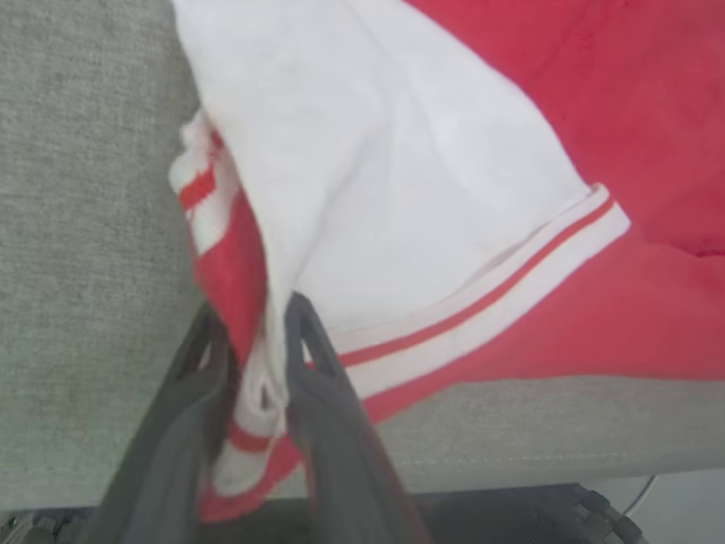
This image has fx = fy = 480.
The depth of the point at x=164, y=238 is 12.1 centimetres.
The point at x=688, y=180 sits 20.3 centimetres from the camera.
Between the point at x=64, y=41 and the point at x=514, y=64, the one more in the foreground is the point at x=64, y=41.
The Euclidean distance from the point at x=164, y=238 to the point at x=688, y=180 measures 19.4 centimetres.
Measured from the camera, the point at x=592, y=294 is 17.6 centimetres away.
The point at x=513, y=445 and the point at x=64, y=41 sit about 20.7 centimetres from each other.
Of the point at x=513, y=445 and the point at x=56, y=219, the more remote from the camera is the point at x=513, y=445.
